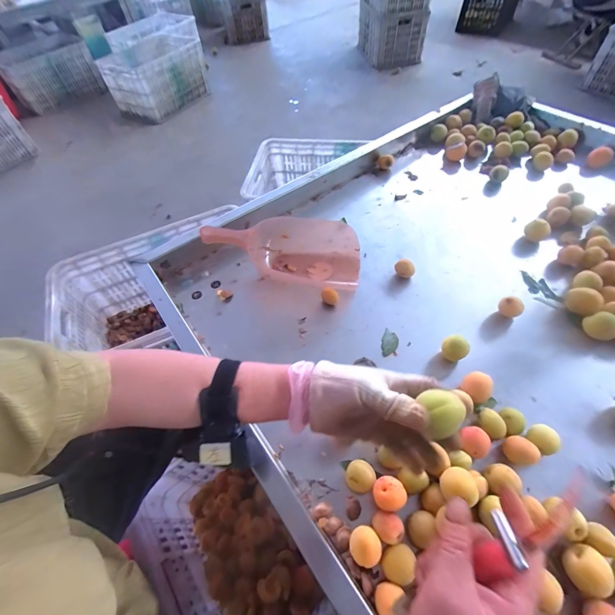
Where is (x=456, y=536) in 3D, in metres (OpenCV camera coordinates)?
(0.106, 0.163, 0.226)

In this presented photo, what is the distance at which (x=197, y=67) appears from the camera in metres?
1.97

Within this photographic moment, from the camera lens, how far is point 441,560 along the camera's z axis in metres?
0.22

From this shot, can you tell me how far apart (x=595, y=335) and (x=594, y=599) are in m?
0.34

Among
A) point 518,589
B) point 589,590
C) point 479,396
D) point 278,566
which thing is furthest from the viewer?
point 278,566

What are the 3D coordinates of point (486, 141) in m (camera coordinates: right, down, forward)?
(0.455, -0.422, 0.806)

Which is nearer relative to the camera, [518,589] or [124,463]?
[518,589]

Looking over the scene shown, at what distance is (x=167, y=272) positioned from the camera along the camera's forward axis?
24.32 inches

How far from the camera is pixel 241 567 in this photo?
0.59m

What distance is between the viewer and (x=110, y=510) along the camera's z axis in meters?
0.39

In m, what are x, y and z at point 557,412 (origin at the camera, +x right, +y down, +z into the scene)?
(0.362, 0.153, 0.461)

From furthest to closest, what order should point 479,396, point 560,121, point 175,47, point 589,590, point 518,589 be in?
point 175,47 > point 560,121 > point 479,396 > point 589,590 > point 518,589

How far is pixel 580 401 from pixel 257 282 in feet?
1.79

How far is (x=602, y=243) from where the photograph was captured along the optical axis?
58.0 cm

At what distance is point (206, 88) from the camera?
6.825ft

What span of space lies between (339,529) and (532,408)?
33.2cm

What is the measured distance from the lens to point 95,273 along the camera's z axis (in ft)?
3.01

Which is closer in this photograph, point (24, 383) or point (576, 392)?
point (24, 383)

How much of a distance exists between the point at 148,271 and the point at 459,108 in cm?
88.1

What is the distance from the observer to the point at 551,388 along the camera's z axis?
0.48 m

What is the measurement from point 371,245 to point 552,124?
2.096ft

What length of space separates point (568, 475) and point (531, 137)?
0.78 metres
